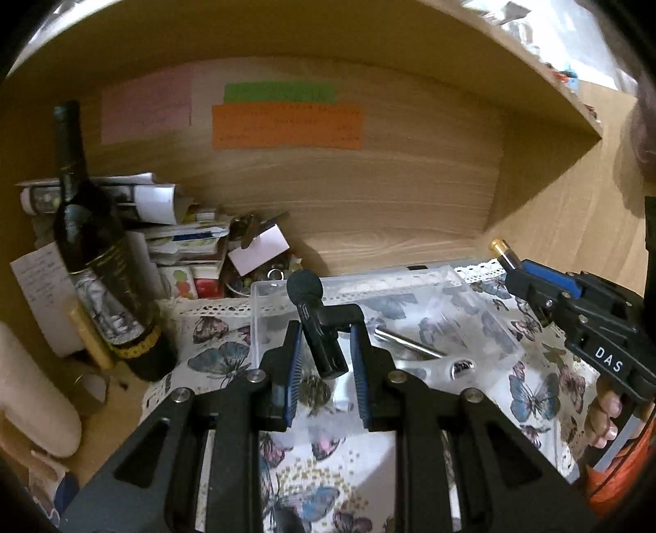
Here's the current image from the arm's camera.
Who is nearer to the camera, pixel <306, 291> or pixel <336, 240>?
pixel <306, 291>
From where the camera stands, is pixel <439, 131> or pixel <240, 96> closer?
pixel <240, 96>
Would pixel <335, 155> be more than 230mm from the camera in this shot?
yes
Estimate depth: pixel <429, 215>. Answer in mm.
424mm
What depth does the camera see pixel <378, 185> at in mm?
371mm
